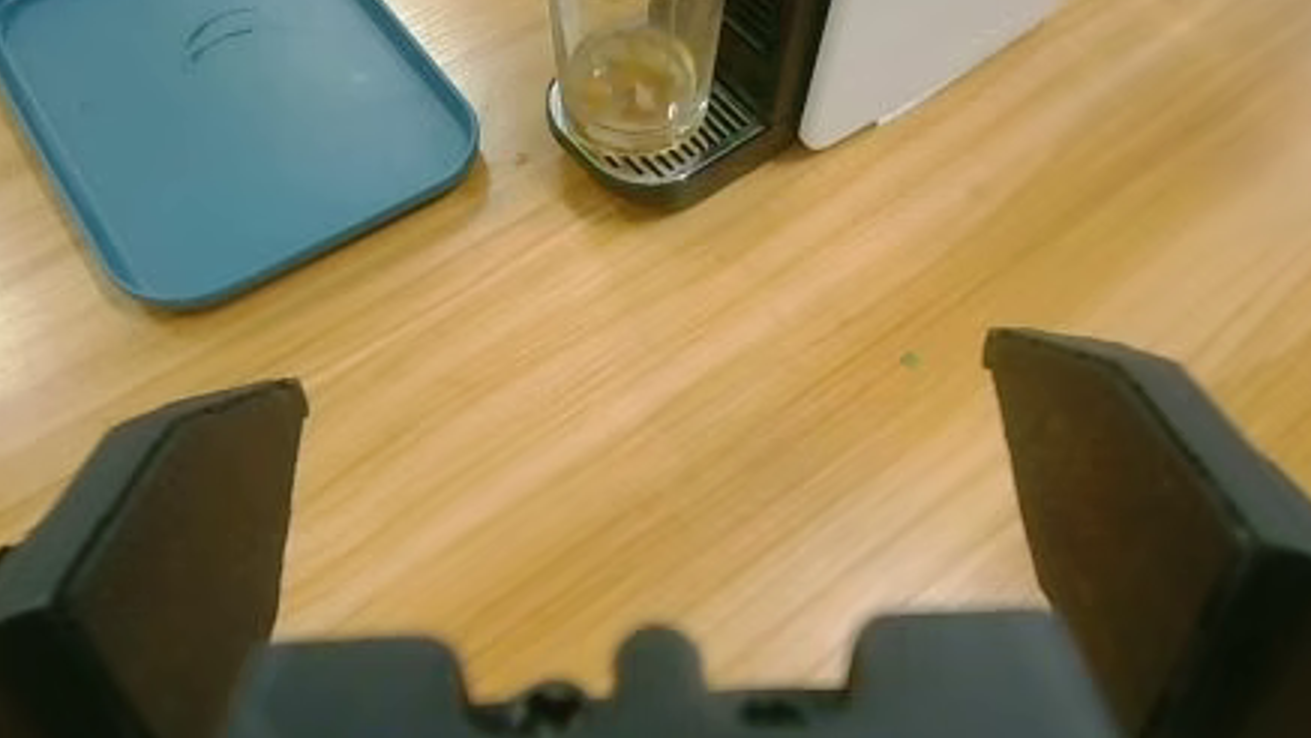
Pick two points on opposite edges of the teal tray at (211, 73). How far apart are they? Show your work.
Actual size ≈ 17.4 cm
Edges: (42, 172), (383, 1)
Apparent size = √((383 - 42)² + (172 - 1)²) = 381 px
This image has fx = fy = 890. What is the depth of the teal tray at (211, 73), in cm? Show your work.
Distance = focal length × actual size / apparent size = 890 × 17.4 / 381 = 40.6 cm
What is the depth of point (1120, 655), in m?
0.088
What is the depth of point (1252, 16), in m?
0.471
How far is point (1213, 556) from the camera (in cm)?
7.5
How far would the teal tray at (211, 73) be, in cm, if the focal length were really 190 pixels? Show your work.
Distance = focal length × actual size / apparent size = 190 × 17.4 / 381 = 8.7 cm
